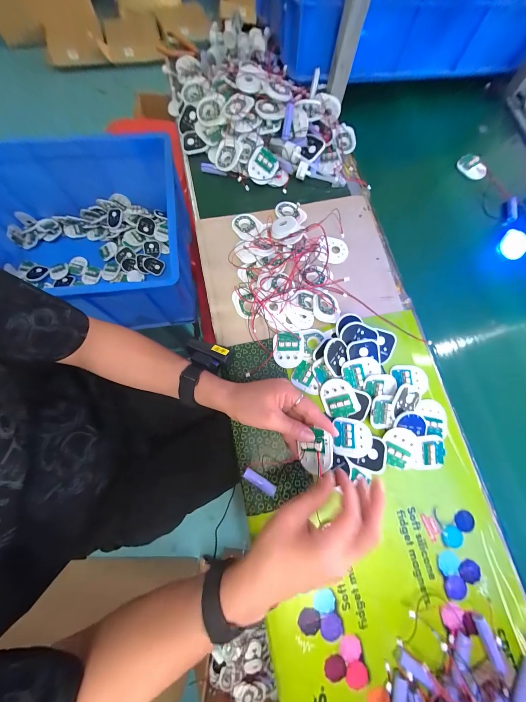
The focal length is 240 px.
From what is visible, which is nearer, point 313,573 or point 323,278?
point 313,573

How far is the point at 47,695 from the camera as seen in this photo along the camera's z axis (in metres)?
0.21

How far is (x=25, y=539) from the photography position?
1.002ft

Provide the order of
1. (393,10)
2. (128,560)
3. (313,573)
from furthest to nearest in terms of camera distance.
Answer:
(128,560) > (393,10) > (313,573)

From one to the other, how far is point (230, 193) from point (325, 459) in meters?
0.53

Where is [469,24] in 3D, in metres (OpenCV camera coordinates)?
(0.390, -0.617, 0.457)

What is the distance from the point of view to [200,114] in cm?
49.7

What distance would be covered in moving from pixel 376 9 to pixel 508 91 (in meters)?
0.40

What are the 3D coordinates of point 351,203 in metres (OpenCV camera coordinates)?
(0.173, -0.288, 0.472)

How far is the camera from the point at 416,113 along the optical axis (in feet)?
1.84

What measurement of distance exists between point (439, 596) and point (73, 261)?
1.11 meters

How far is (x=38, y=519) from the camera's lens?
0.32m

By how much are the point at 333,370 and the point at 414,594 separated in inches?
12.27

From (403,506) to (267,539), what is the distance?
9.02 inches

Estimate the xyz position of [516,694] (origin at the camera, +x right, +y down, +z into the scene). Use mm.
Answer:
(308, 417, 294)

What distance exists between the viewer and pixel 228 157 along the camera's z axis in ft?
1.57

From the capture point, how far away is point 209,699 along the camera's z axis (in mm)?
792

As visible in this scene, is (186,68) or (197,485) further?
(186,68)

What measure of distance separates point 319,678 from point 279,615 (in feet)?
0.27

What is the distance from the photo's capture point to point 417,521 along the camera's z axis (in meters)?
0.34

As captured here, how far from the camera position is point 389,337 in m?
0.39

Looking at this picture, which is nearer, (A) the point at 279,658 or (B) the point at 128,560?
(A) the point at 279,658

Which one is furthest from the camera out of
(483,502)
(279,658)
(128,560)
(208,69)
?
(128,560)
